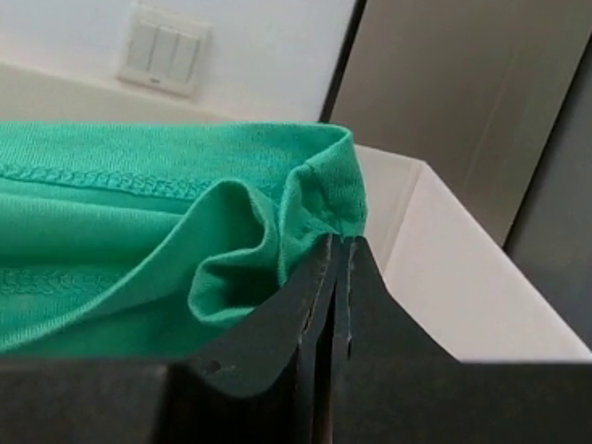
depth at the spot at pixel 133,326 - 156 mm
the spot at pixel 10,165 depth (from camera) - 164 mm
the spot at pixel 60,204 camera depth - 158 mm
